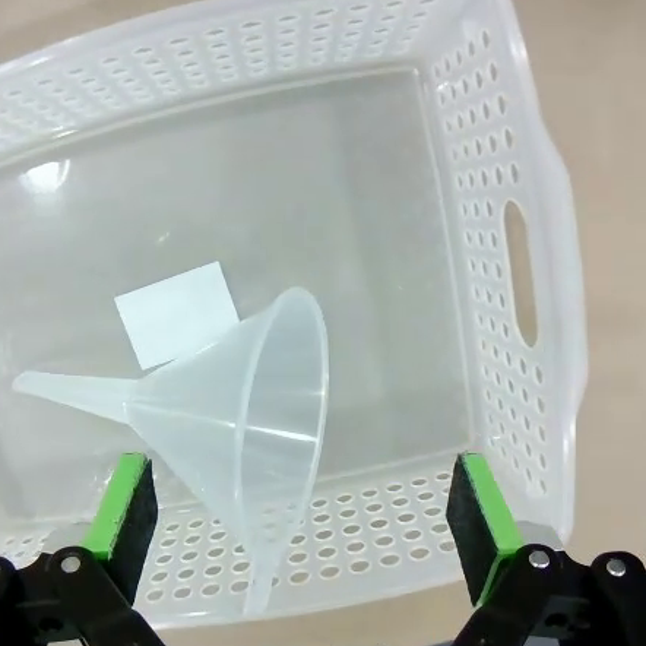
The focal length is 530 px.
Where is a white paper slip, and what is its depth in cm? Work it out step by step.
Position in the image: (173, 314)
Endpoints: (128, 335), (229, 298)
Size in pixels = √((229 - 128)² + (335 - 298)²) = 108 px
Physical size ≈ 5.1 cm
Depth = focal length × physical size / size in pixels = 530 × 5.1 / 108 = 25.0 cm
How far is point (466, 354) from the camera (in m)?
0.241
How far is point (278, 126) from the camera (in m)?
0.220
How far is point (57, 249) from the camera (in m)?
0.229
